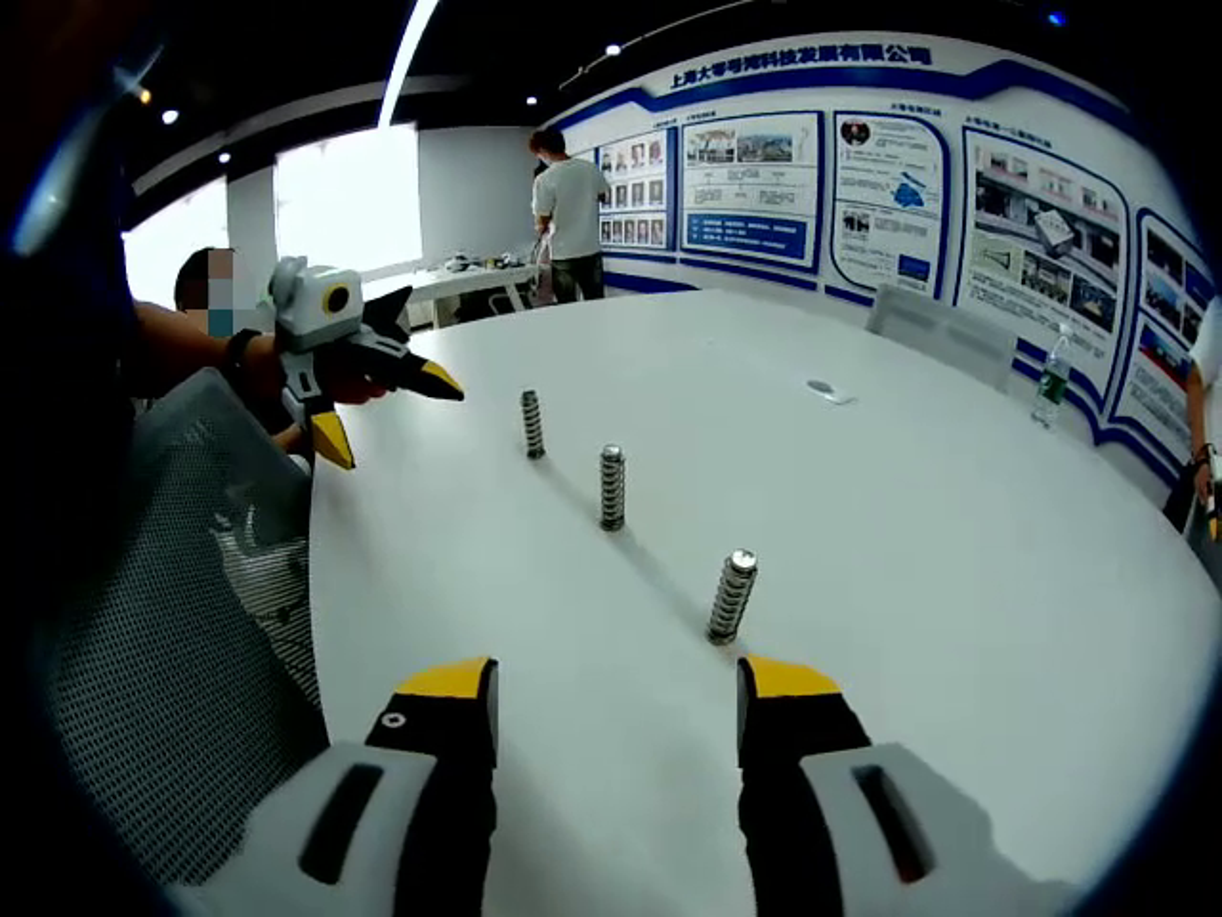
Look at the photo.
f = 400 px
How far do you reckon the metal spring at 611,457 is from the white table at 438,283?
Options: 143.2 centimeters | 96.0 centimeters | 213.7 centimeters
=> 213.7 centimeters
